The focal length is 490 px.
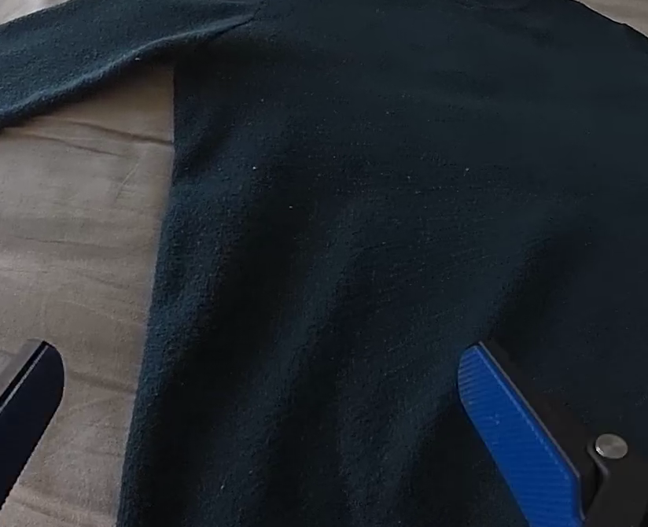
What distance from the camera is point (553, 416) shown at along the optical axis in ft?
0.273

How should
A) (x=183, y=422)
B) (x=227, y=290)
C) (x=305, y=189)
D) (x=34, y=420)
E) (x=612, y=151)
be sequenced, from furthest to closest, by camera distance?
(x=612, y=151) → (x=305, y=189) → (x=227, y=290) → (x=183, y=422) → (x=34, y=420)

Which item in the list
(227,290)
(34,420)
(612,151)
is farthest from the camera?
(612,151)

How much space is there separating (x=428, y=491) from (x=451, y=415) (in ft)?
0.106

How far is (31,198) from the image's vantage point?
0.208 metres

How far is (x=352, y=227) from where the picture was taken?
228 mm

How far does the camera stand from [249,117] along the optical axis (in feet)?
0.842

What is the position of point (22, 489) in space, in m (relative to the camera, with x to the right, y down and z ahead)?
(-0.111, 0.092, 0.145)

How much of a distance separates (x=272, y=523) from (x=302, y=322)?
83 mm

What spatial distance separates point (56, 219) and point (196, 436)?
0.405 ft

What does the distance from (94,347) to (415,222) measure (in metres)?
0.158

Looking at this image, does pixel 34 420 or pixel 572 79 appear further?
pixel 572 79

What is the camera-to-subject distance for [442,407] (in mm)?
187

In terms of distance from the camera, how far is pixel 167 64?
0.272 meters

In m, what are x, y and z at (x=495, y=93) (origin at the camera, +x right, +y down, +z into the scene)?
(0.116, -0.108, 0.290)

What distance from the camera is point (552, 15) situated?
374 millimetres

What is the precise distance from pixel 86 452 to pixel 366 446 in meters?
0.106

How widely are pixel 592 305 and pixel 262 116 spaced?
0.203 metres

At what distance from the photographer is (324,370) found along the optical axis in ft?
0.627

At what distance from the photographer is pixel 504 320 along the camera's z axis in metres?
0.205

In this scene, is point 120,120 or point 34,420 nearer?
point 34,420

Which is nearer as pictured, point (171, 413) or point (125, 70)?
point (171, 413)

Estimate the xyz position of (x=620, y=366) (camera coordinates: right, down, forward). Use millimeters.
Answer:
(141, 52, 195)
